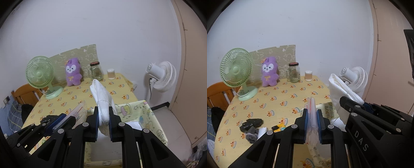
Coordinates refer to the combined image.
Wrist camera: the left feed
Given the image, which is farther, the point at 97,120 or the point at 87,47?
the point at 87,47

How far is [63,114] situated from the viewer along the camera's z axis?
0.127m

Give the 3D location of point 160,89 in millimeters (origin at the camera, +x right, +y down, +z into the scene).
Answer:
(469, 3, 531)

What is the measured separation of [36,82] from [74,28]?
1.633 feet

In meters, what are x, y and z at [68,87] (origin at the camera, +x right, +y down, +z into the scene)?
(-0.280, -0.009, 0.603)

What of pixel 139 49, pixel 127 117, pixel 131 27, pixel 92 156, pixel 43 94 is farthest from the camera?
pixel 43 94

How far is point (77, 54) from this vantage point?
0.595 m

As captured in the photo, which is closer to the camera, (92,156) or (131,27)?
(92,156)

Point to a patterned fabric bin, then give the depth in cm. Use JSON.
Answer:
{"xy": [149, 113], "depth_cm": 18.2}

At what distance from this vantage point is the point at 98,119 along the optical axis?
0.316 ft

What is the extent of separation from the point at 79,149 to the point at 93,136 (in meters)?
0.022

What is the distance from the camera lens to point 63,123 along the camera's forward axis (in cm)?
10.0

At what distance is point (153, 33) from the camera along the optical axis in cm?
50.6

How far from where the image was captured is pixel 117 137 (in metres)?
0.065

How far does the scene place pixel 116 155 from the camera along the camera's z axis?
0.522ft

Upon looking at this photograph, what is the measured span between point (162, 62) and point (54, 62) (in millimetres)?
988

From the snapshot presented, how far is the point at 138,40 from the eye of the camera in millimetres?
552

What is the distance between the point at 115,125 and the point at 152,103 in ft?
3.717
